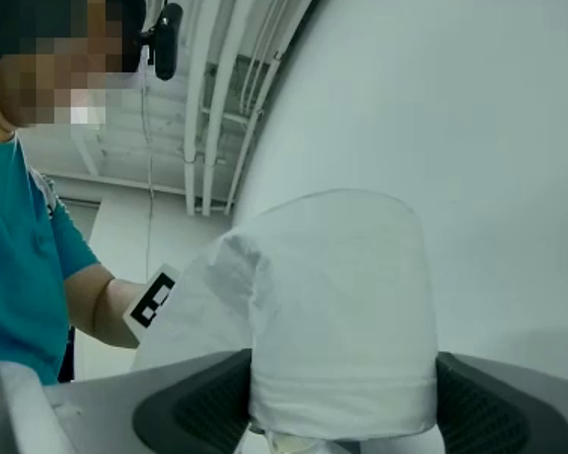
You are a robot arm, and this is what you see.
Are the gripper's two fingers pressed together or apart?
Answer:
Apart
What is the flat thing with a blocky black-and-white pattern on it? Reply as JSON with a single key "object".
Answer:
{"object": "square marker tag"}
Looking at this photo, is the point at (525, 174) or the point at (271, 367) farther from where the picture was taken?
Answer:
the point at (525, 174)
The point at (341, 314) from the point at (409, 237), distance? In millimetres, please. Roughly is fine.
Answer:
42 millimetres
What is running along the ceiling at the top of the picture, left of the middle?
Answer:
White pipes
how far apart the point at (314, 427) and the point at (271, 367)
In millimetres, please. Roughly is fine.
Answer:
24 millimetres
